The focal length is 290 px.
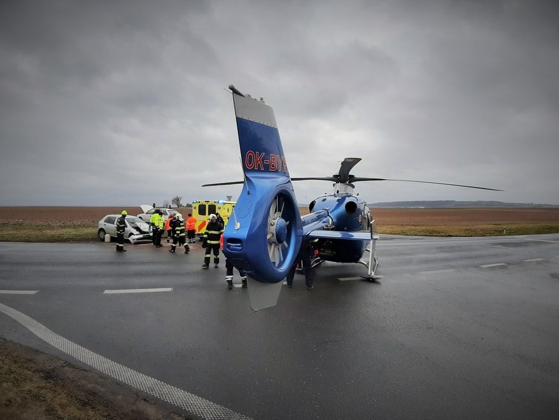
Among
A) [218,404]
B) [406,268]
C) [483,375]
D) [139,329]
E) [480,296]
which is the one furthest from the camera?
[406,268]

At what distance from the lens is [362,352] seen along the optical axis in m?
4.18

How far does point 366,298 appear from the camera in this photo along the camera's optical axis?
6.68 m

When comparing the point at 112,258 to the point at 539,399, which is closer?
the point at 539,399

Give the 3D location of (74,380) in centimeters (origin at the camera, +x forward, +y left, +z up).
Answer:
(326, 227, -188)

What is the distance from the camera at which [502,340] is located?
4.72 metres

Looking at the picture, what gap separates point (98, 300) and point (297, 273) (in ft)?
16.8

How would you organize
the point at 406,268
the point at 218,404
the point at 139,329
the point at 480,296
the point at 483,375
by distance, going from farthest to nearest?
the point at 406,268 → the point at 480,296 → the point at 139,329 → the point at 483,375 → the point at 218,404

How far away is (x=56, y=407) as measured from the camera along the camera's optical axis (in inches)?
108

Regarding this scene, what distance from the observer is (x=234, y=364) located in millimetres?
3752

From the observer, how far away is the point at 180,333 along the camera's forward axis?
4.63m

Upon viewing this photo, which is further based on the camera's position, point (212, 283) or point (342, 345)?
point (212, 283)

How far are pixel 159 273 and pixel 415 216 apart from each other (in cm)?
6290

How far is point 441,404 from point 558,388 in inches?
62.8

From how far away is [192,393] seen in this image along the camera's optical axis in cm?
315

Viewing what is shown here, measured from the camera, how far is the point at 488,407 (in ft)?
10.1

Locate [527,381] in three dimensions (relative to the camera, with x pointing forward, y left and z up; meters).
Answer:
(3.55, -2.98, -2.07)

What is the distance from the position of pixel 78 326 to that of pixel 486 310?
302 inches

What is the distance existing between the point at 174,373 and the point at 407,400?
265 cm

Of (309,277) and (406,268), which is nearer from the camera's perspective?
(309,277)

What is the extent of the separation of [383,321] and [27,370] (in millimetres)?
5183

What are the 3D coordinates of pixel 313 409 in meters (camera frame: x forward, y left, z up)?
(2.98, -0.34, -2.01)

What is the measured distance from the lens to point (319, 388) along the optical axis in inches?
131
